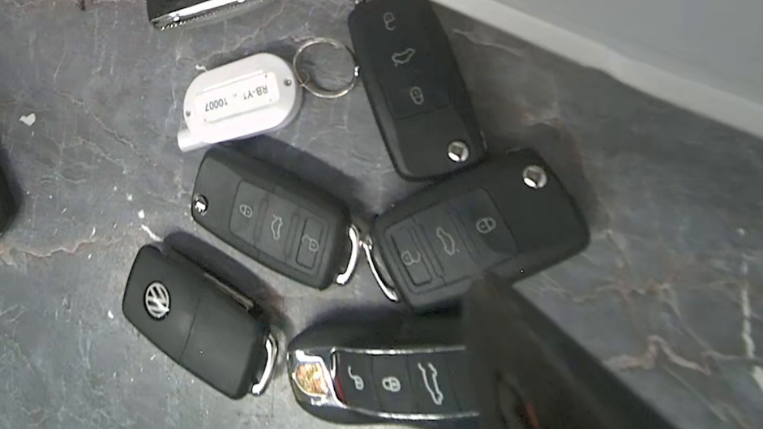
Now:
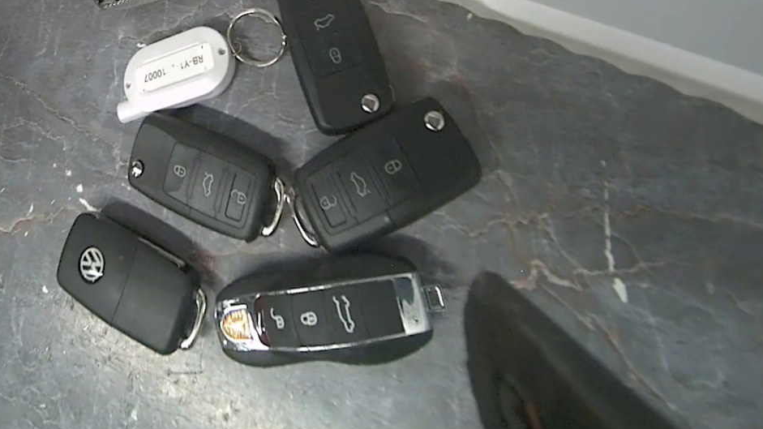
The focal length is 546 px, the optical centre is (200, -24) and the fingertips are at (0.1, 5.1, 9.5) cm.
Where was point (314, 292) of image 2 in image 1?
[396, 356]
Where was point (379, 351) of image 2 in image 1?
[470, 425]
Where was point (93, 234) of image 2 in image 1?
[157, 269]
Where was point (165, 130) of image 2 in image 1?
[229, 166]
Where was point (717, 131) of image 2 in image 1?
out of view
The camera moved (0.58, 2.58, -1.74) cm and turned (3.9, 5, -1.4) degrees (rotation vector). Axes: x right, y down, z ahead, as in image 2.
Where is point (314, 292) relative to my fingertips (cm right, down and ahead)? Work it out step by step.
In image 1: (396, 356)
Lens distortion: small
Corrected for the turn = (396, 356) rotated by (-3.9, -5, 1.4) degrees = (342, 407)
Disparity in y = 407 - 292 = 115 px
Pixels from centre = 407 - (-24) = 431 px
Depth = (focal length × move down - pixels from centre × move ahead) / disparity = (546 × 2.58 - 431 × (-1.74)) / 115 = (1408.68 - (-749.94)) / 115 = 2158.62 / 115 = 18.8 cm
Right of the camera ≈ 3.9 cm
Down from the camera ≈ 10.2 cm
From the fingertips = (right, down, depth) - fingertips = (3.9, 10.2, 18.8) - (0.1, 5.1, 9.5) = (3.8, 5.1, 9.3) cm
Between the fingers? no
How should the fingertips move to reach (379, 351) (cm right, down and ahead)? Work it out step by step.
In image 1: (470, 425)
Lens distortion: small
Corrected for the turn = (470, 425) rotated by (-3.9, -5, 1.4) degrees = (416, 478)
Disparity in y = 478 - 351 = 127 px
Pixels from centre = 478 - (-24) = 502 px
Depth = (focal length × move down - pixels from centre × move ahead) / disparity = (546 × 2.58 - 502 × (-1.74)) / 127 = (1408.68 - (-873.48)) / 127 = 2282.16 / 127 = 18.0 cm
Right of the camera ≈ 5.9 cm
Down from the camera ≈ 11.6 cm
From the fingertips = (right, down, depth) - fingertips = (5.9, 11.6, 18.0) - (0.1, 5.1, 9.5) = (5.8, 6.5, 8.5) cm
Between the fingers? no
